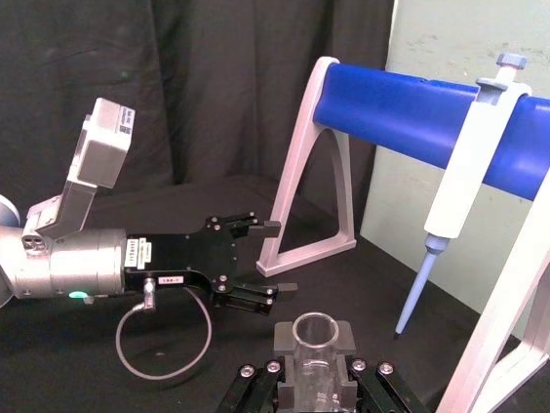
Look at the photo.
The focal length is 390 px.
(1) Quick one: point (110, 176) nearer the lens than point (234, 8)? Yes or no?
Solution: yes
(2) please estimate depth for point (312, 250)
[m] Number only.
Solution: 0.568
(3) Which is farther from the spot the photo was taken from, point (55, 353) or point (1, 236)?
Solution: point (55, 353)
